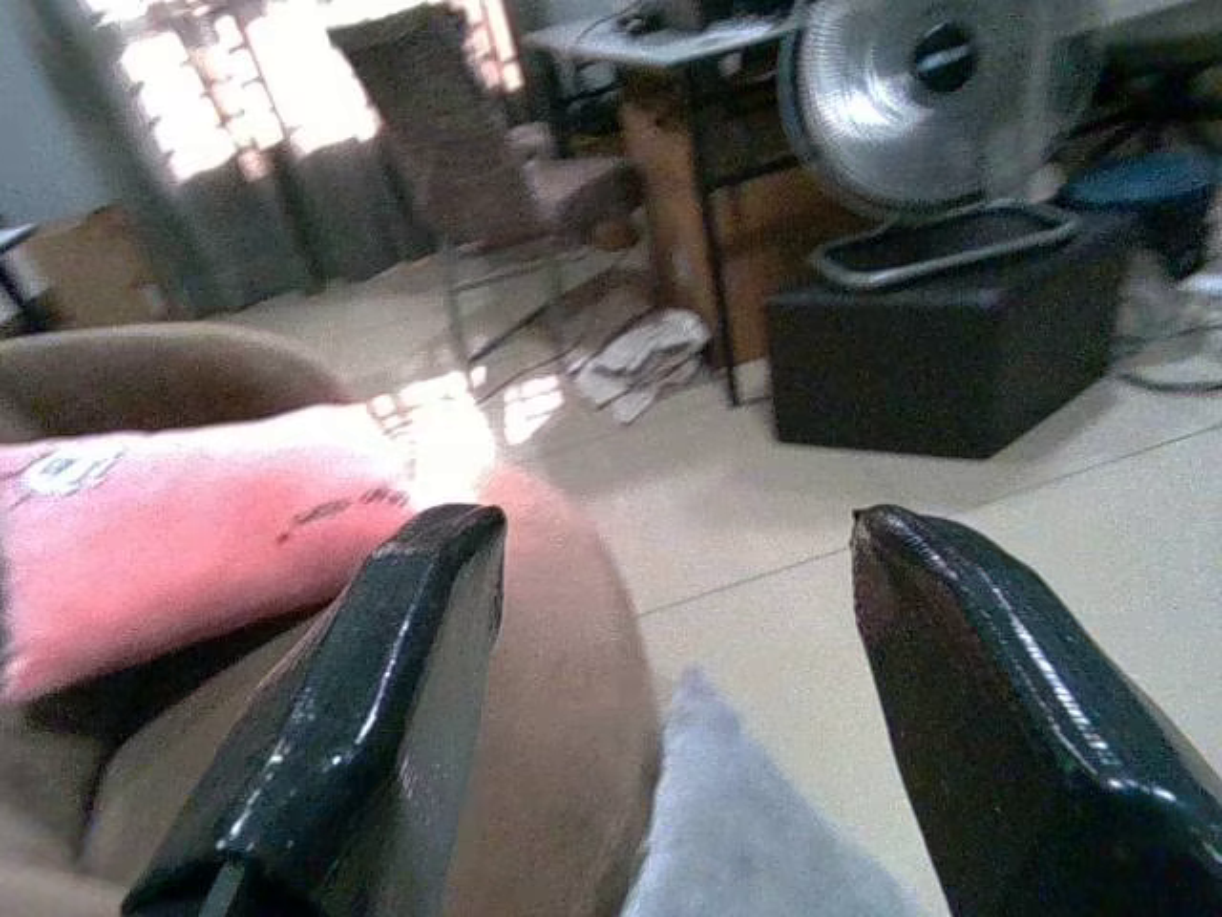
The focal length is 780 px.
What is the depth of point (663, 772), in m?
0.60
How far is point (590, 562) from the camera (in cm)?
78.2
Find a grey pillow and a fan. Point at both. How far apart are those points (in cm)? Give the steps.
Grey pillow: at (736, 845), depth ≈ 56.1 cm
Fan: at (927, 106), depth ≈ 114.7 cm
Difference in the image plane ≈ 88.4 cm
Depth difference = 114.7 - 56.1 = 58.6 cm
Total distance = sqrt(difference in the image plane^2 + depth difference^2) = sqrt(88.4^2 + 58.6^2) = 106.1 cm
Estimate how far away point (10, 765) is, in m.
0.60
